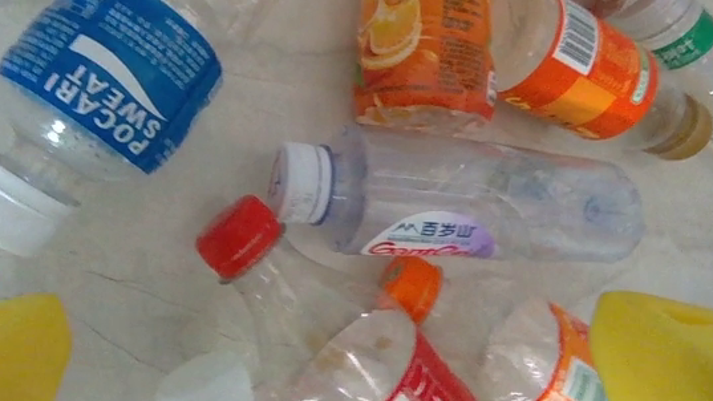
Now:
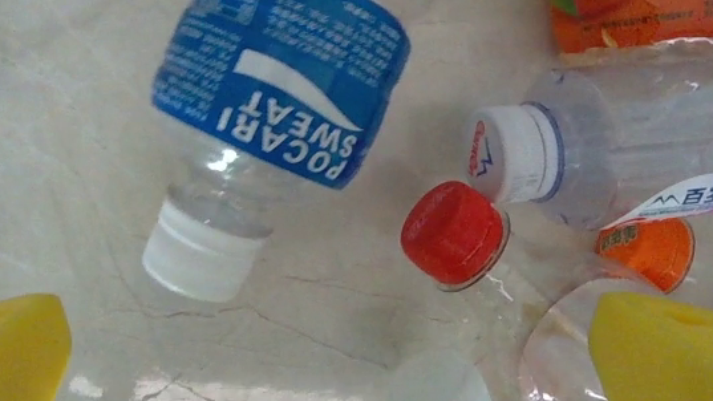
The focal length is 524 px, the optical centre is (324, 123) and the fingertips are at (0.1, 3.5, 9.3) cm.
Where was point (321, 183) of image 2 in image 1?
[125, 156]
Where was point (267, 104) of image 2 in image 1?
[88, 77]
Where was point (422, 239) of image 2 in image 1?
[210, 236]
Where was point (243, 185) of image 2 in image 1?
[58, 146]
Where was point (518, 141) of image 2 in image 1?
[300, 164]
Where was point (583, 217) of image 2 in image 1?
[346, 239]
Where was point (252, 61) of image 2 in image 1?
[84, 44]
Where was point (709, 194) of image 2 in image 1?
[441, 229]
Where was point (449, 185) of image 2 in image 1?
[245, 197]
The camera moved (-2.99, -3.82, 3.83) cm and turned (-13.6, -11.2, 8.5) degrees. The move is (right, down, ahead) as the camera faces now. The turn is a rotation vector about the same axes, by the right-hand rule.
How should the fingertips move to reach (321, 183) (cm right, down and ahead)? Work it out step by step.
Match in image 1: (125, 156)
Lens distortion: small
With the camera's turn undone = (125, 156) rotated by (13.6, 11.2, -8.5) degrees = (232, 53)
Disparity in y = 53 − 183 = -130 px
Pixels from centre = 53 − 123 = -70 px
Depth = (focal length × move down − pixels from centre × move ahead) ÷ disparity = (524 × (-3.82) − (-70) × 3.83) ÷ (-130) = (-2001.68 − (-268.1)) ÷ (-130) = -1733.58 ÷ (-130) = 13.3 cm
Right of the camera = (x − centre x) × depth ÷ focal length = (321 − 324) × 13.3 ÷ 524 = -0.1 cm
Down from the camera = (y − centre y) × depth ÷ focal length = (183 − 123) × 13.3 ÷ 524 = 1.5 cm
From the fingertips = (right, down, depth) − fingertips = (-0.1, 1.5, 13.3) − (0.1, 3.5, 9.3) = (-0.2, -2.0, 4.0) cm
Is that point where the fingertips would close? no
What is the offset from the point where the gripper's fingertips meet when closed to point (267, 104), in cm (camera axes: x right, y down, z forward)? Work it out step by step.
Match in image 1: (88, 77)
Lens distortion: small
With the camera's turn undone = (88, 77) rotated by (13.6, 11.2, -8.5) degrees = (183, -18)
Disparity in y = -18 − 104 = -122 px
Pixels from centre = -18 − 123 = -141 px
Depth = (focal length × move down − pixels from centre × move ahead) ÷ disparity = (524 × (-3.82) − (-141) × 3.83) ÷ (-122) = (-2001.68 − (-540.03)) ÷ (-122) = -1461.65 ÷ (-122) = 12.0 cm
Right of the camera = (x − centre x) × depth ÷ focal length = (267 − 324) × 12.0 ÷ 524 = -1.3 cm
Down from the camera = (y − centre y) × depth ÷ focal length = (104 − 123) × 12.0 ÷ 524 = -0.4 cm
From the fingertips = (right, down, depth) − fingertips = (-1.3, -0.4, 12.0) − (0.1, 3.5, 9.3) = (-1.4, -3.9, 2.7) cm
Is that point where the fingertips would close? no
